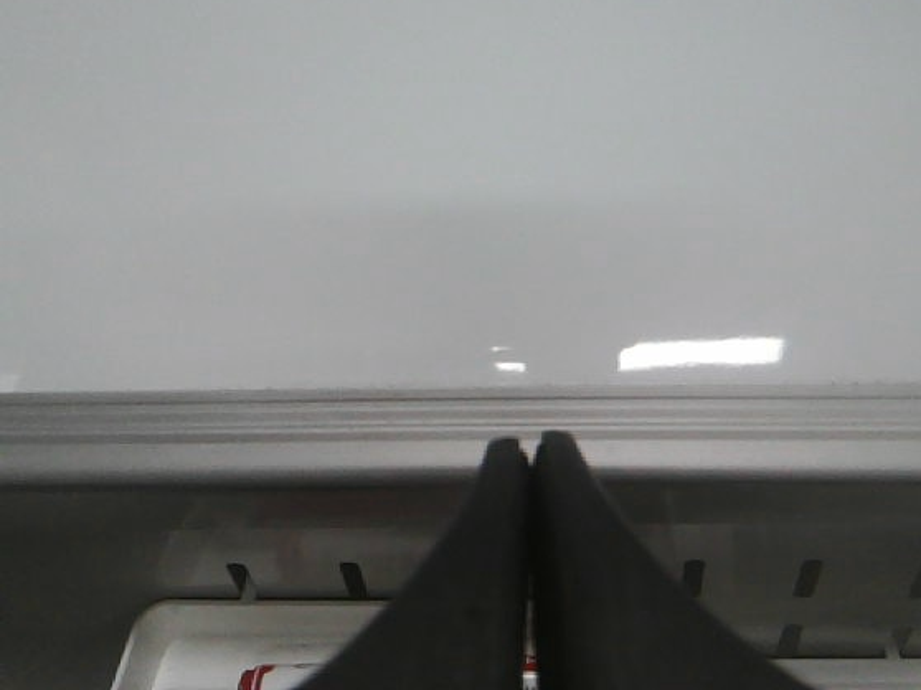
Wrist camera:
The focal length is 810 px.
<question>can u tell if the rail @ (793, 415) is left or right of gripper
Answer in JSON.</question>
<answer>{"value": "right"}</answer>
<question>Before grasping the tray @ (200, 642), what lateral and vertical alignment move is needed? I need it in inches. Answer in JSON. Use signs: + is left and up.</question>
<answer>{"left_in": 4.6, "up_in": -6.0}</answer>
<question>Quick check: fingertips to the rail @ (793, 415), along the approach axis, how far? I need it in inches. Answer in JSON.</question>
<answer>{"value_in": 2.2}</answer>
